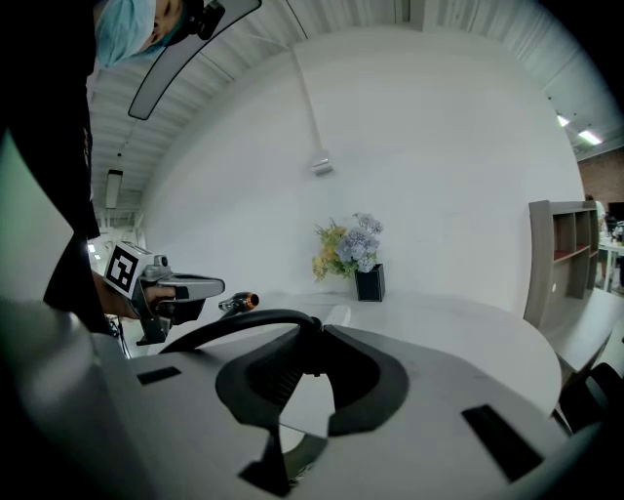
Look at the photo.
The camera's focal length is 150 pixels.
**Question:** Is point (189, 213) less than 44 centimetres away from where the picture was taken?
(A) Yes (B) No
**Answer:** (B)

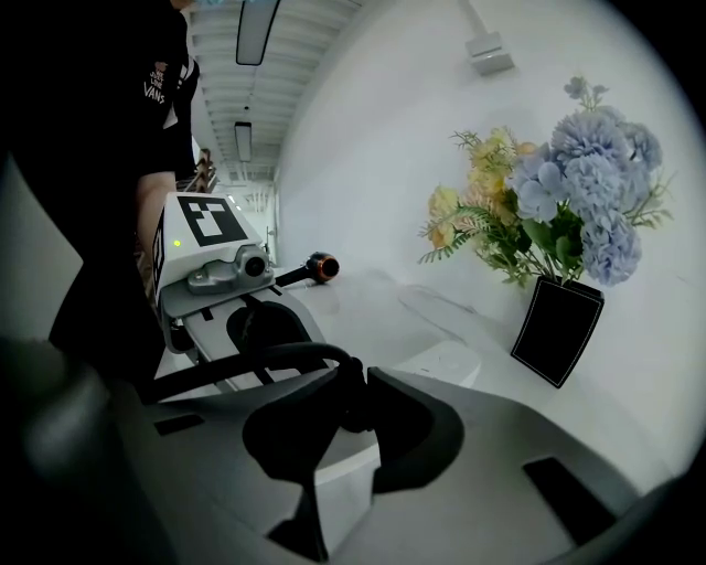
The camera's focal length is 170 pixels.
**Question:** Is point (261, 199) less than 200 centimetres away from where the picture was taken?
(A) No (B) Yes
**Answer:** (A)

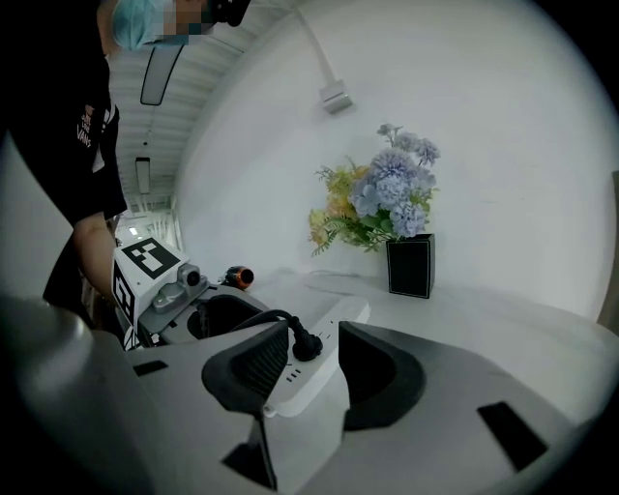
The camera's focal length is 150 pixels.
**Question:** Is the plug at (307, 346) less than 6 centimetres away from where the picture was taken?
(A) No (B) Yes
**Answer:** (A)

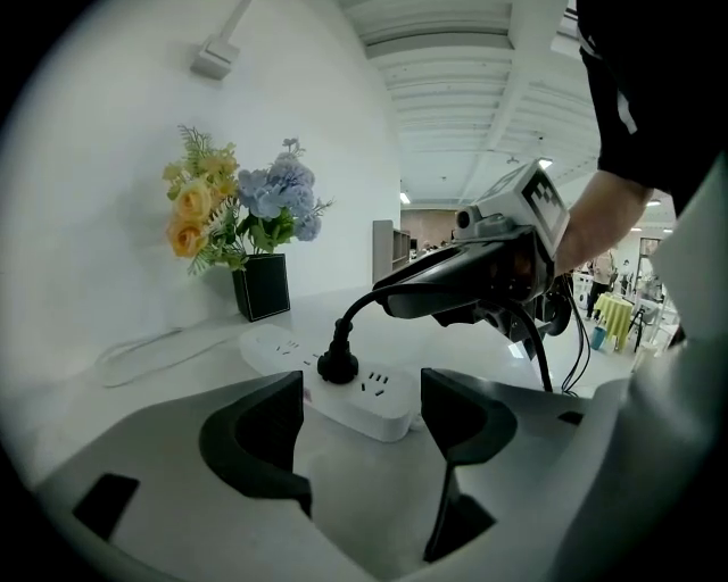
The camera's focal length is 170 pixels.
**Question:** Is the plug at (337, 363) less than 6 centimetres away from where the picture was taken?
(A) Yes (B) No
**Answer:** (B)

